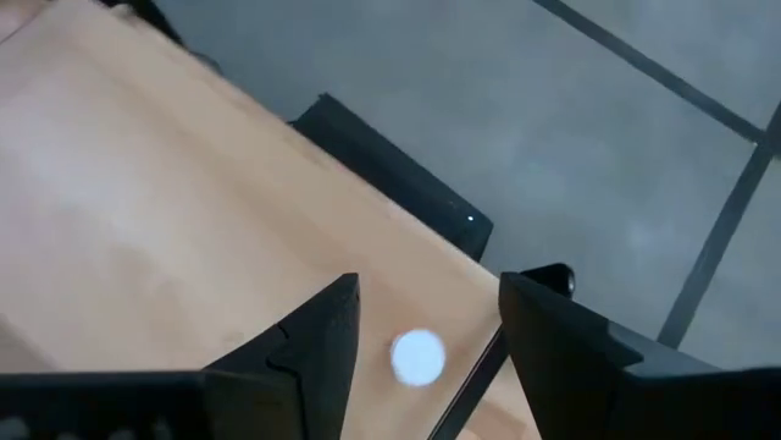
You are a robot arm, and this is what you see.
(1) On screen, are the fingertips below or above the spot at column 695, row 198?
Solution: Below
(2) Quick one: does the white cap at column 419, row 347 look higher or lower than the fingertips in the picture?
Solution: Lower
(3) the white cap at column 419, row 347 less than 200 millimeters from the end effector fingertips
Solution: Yes
